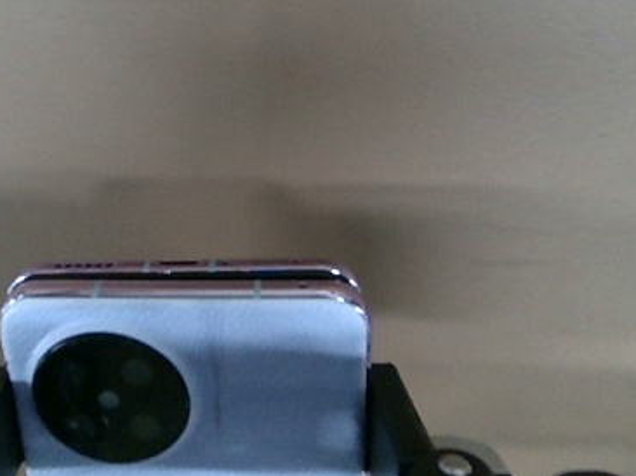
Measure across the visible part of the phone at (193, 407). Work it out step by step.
Real size ~ 7.1 cm
Endpoints: (18, 407), (364, 407)
Apparent size = 364 - 18 = 346 px
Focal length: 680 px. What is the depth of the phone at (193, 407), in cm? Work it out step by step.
Distance = focal length * real size / apparent size = 680 * 7.1 / 346 = 14.0 cm
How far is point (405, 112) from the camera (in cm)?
17.3
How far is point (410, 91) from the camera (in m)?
0.171
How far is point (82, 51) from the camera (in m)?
0.183
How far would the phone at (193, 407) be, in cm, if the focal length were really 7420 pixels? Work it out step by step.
Distance = focal length * real size / apparent size = 7420 * 7.1 / 346 = 152.3 cm
